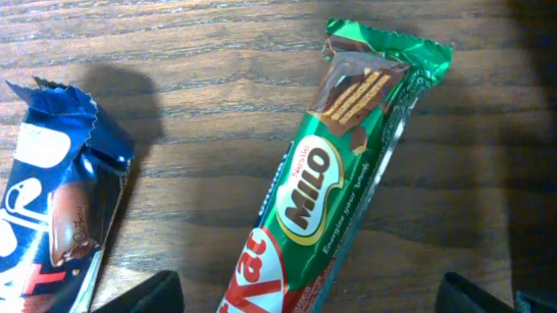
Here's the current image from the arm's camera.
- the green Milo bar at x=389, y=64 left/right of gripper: Right
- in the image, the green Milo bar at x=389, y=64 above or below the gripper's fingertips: Above
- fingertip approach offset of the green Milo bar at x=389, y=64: 0.9 in
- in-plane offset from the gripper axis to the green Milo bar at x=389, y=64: Right by 0.9 in / up by 2.3 in
